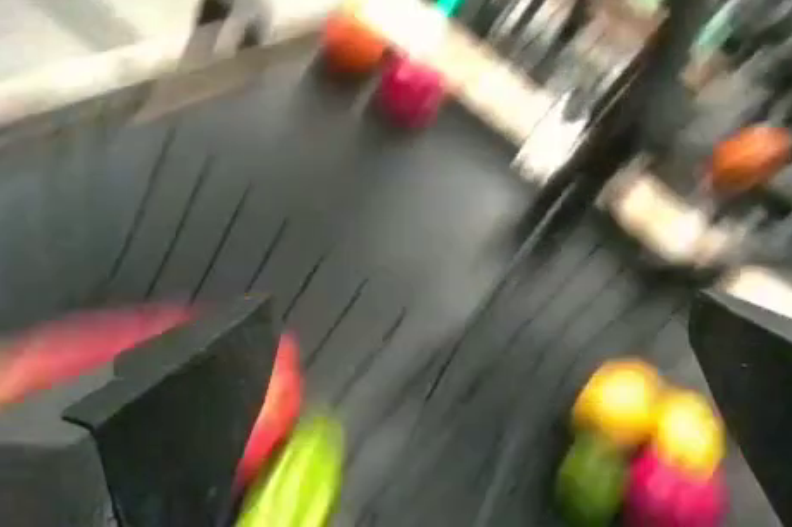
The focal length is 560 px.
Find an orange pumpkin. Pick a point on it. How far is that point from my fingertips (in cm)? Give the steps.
Where the fingertips would meet: pixel (493, 319), depth ≈ 11.0 cm
Orange pumpkin: pixel (355, 47), depth ≈ 65.7 cm
Ahead = object depth - fingertip depth = 65.7 - 11.0 = 54.7 cm
Right of the fingertips ≈ -11.1 cm
Down from the fingertips ≈ -22.5 cm
Distance = √(ahead² + right² + down²) = √(54.7² + (-11.1)² + (-22.5)²) = 60.2 cm
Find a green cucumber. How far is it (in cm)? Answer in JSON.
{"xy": [293, 498], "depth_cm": 28.6}
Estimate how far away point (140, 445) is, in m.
0.065
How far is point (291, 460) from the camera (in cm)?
30.1
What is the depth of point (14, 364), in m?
0.278
